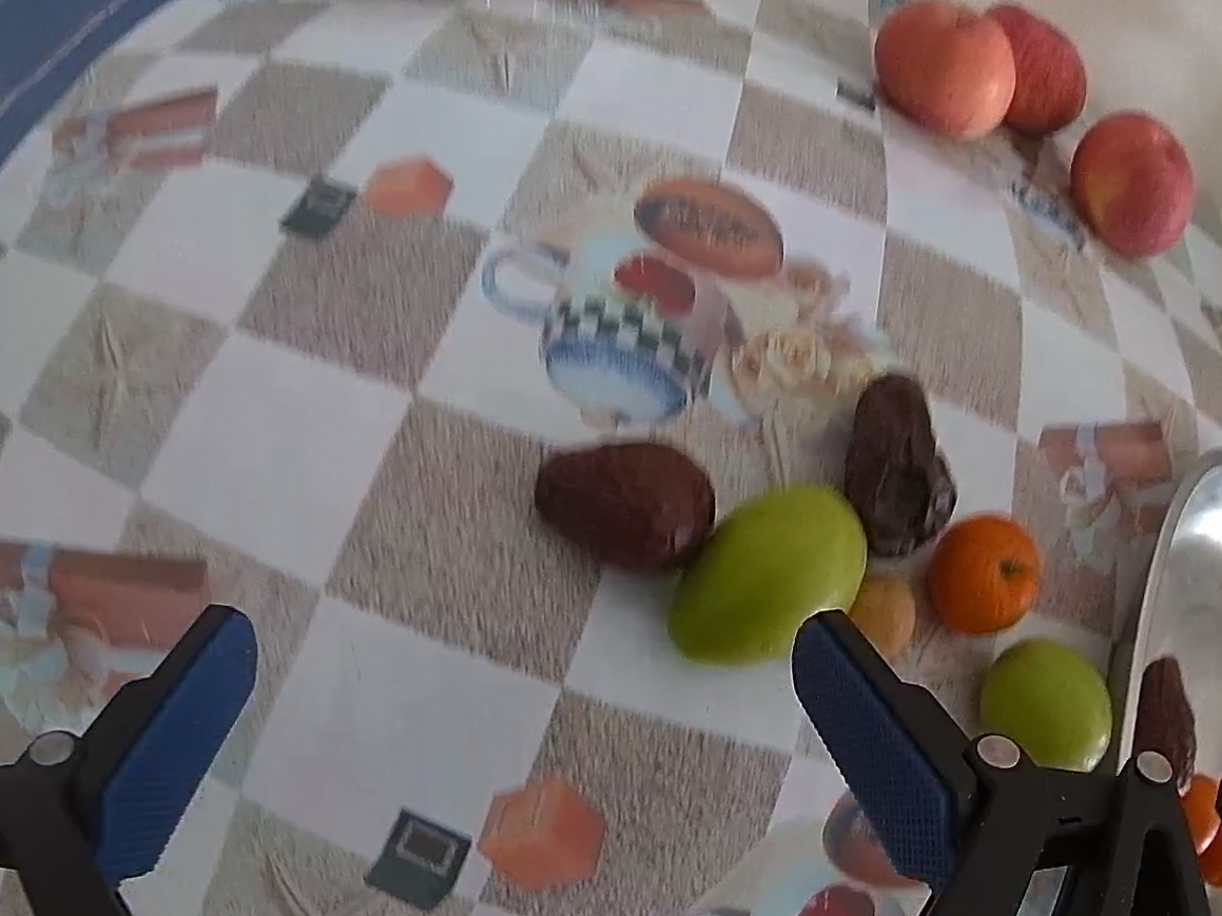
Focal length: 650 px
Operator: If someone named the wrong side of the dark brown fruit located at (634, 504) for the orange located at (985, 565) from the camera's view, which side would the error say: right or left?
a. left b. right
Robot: a
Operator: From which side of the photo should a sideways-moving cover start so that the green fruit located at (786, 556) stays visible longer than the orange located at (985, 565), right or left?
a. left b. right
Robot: b
